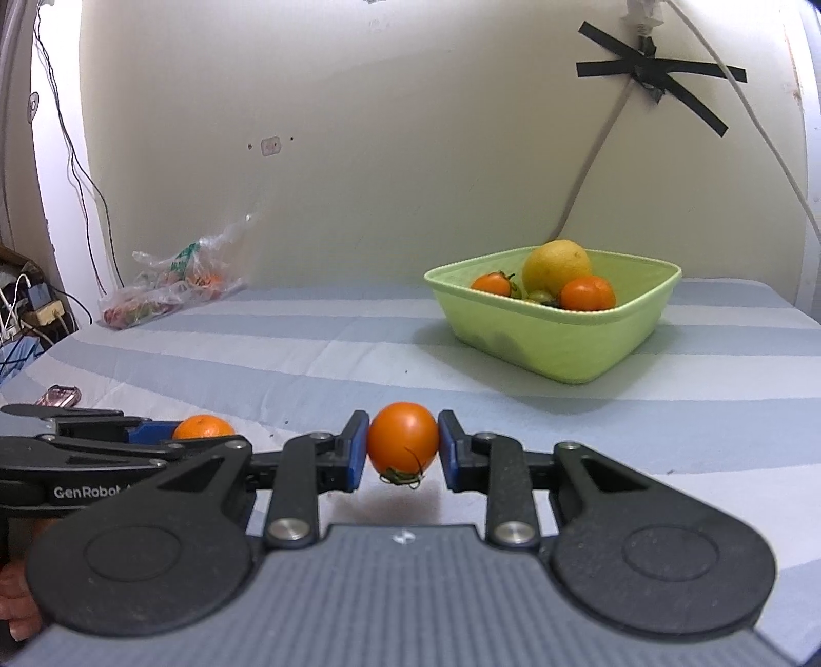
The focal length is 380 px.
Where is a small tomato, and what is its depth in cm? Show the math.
Position in the image: (403, 444)
Endpoints: (395, 484), (411, 402)
Apparent span = sqrt((411 - 395)**2 + (484 - 402)**2) = 84 px
Real span ~ 3.0 cm
Depth = focal length * real span / apparent span = 380 * 3.0 / 84 = 13.6 cm
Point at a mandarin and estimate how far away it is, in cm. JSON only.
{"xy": [203, 427], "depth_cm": 17.8}
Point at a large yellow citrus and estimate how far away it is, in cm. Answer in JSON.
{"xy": [556, 267], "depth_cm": 30.4}
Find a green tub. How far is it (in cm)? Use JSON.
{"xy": [554, 349], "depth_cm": 21.6}
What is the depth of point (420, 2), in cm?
33.9
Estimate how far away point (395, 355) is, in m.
0.30
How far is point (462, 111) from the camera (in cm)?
39.3
